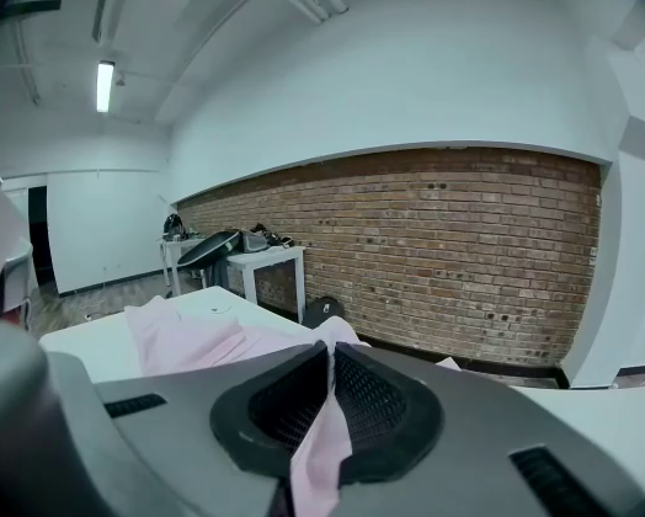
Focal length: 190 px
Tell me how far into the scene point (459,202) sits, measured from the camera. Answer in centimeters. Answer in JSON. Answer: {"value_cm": 89.7}
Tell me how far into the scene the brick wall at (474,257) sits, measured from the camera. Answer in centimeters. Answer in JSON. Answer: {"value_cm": 90.1}
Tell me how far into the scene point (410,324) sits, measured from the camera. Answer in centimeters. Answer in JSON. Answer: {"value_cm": 118.6}
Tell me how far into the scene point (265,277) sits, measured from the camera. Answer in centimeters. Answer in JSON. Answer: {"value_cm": 191.8}
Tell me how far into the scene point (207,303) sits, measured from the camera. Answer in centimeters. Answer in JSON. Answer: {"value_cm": 48.9}
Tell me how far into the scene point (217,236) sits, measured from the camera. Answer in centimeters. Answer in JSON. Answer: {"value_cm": 125.1}
